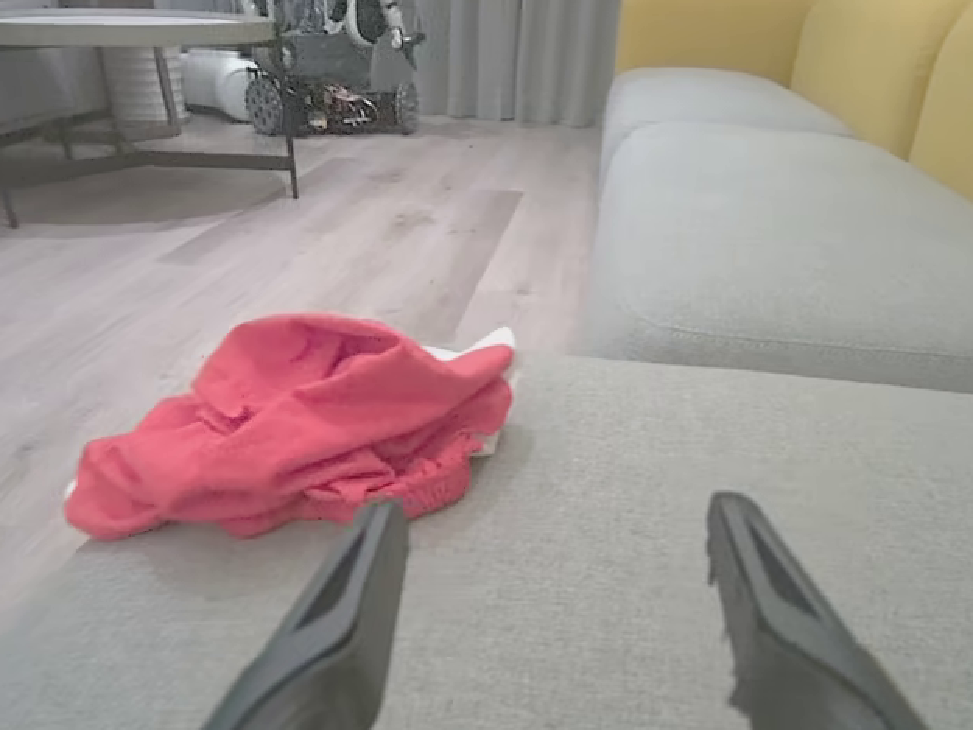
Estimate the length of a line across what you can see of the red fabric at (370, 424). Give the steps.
Actual size ≈ 17.4 cm
Opposite edges: (138, 427), (502, 423)
Size in the image = √((502 - 138)² + (427 - 423)²) = 364 px
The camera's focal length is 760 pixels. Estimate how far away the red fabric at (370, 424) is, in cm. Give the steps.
Depth = focal length · actual size / size in the image = 760 · 17.4 / 364 = 36.3 cm
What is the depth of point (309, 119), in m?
3.04
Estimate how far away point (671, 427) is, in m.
0.43
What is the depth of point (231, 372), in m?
0.36
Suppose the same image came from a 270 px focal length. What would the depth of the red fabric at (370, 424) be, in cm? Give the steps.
Depth = focal length · actual size / size in the image = 270 · 17.4 / 364 = 12.9 cm
